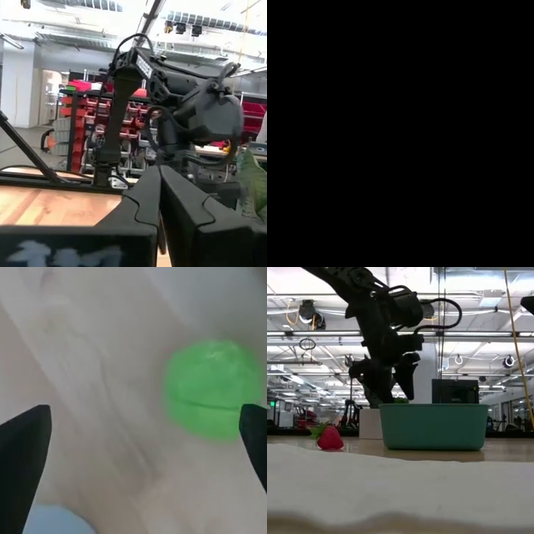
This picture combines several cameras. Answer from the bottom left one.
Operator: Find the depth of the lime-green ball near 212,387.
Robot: Somewhere near 13.6 cm.
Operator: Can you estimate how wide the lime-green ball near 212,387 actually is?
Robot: 4.4 cm, roughly.
